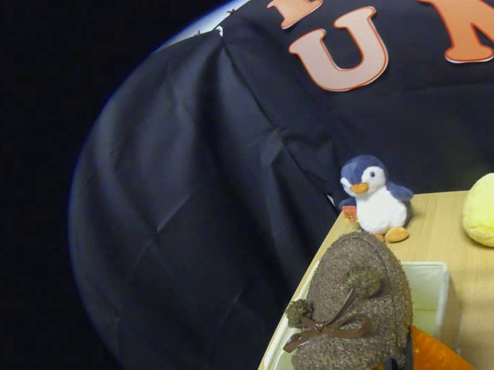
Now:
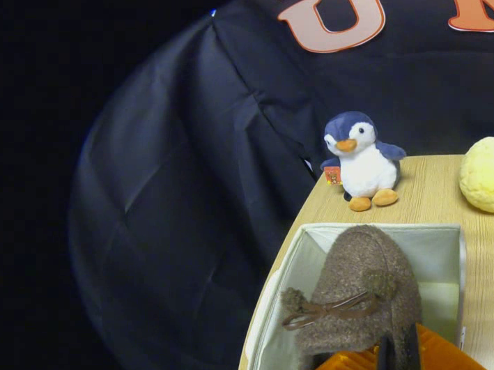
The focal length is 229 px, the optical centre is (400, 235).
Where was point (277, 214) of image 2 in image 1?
[301, 246]
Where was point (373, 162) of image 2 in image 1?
[385, 202]
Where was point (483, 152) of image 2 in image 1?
[482, 190]
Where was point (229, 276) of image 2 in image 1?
[254, 299]
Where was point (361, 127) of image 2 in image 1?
[372, 171]
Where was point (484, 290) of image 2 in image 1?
[480, 317]
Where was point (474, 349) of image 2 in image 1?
out of view
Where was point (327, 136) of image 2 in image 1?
[343, 179]
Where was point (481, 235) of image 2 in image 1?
[482, 269]
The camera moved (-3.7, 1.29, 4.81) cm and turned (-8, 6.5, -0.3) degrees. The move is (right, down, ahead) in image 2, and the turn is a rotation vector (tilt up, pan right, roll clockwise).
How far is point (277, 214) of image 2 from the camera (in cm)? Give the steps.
Match in image 1: (301, 246)
Lens distortion: too large to triangulate
Depth ≈ 85.9 cm
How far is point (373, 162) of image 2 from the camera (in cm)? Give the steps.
Match in image 1: (385, 202)
Lens distortion: too large to triangulate
Depth ≈ 44.1 cm
